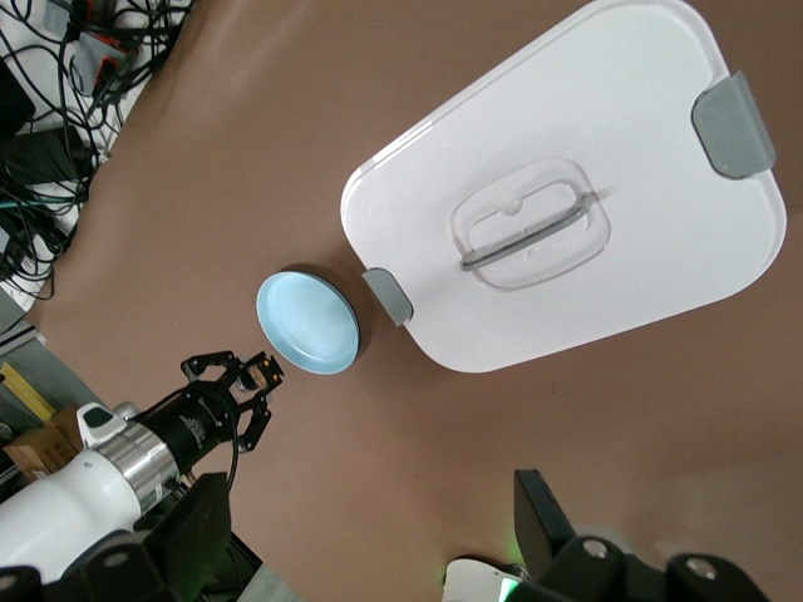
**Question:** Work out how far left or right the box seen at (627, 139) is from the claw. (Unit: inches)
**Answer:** 6.8 in to the right

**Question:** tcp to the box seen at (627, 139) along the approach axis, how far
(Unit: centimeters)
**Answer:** 19.7 cm

